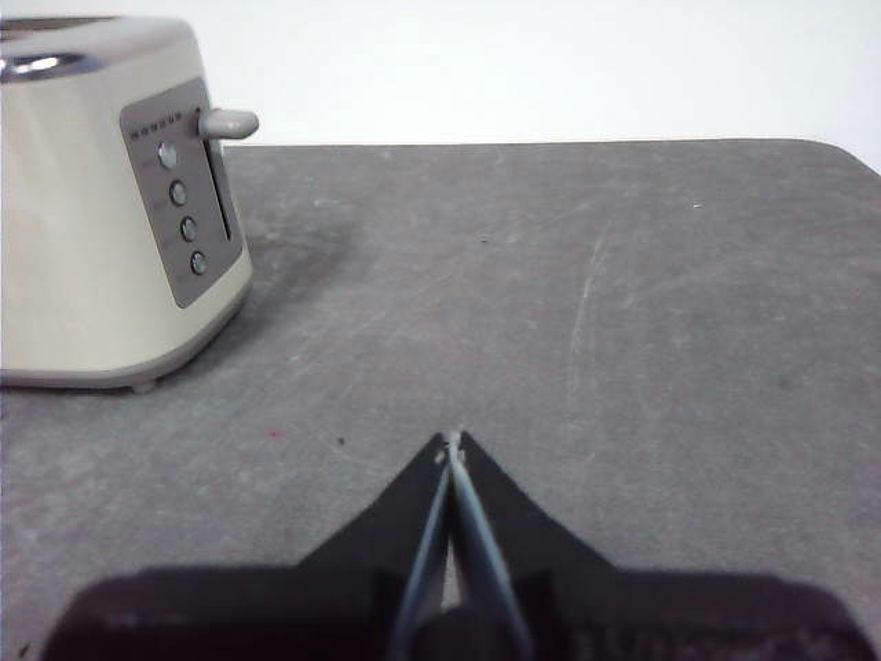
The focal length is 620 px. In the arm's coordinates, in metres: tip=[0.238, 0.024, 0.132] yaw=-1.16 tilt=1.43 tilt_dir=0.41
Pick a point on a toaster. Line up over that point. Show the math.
Toaster: at (127, 262)
Where the gripper would land: below the image
Offset right in the image ~ -0.166 m
Offset up in the image ~ 0.199 m
Image right, in the arm's axes = (cos(yaw), sin(yaw)) = (cos(-1.16), sin(-1.16)) = (0.399, -0.917)
Image up, in the arm's axes = (-sin(yaw), cos(yaw)) = (0.917, 0.399)
Move = offset right * image right + offset up * image up = -0.166 * (0.399, -0.917) + 0.199 * (0.917, 0.399) = (0.116, 0.232) m
New position = tip + move = (0.238, 0.024) + (0.116, 0.232) = (0.354, 0.256) m
Length of the move = sqrt(0.116**2 + 0.232**2) = 0.259 m
Already lined up (within 0.02 m)? 0.259 >= 0.02, so no
